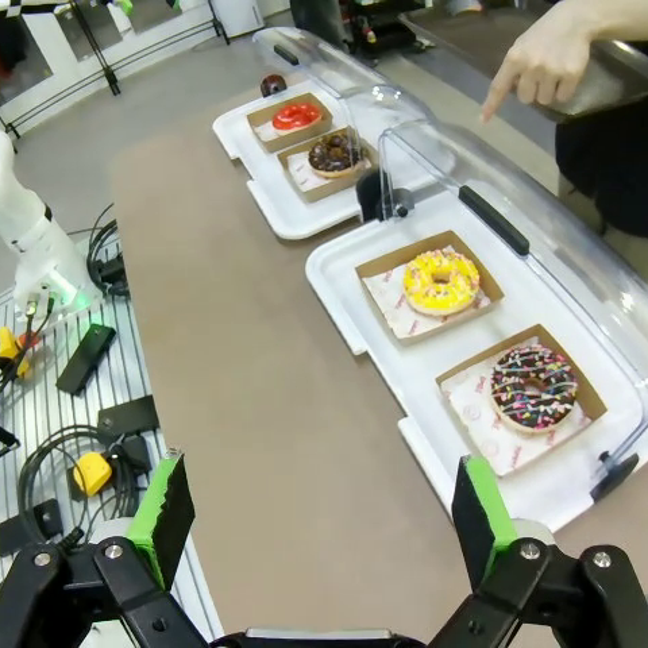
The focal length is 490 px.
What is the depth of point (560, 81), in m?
0.371
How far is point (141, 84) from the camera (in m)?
3.445
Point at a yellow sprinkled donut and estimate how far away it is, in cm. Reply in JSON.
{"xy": [440, 280], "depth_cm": 59.7}
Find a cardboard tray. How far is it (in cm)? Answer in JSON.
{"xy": [444, 239], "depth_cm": 61.9}
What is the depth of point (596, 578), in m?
0.080
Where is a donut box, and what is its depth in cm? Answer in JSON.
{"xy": [506, 448], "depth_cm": 46.3}
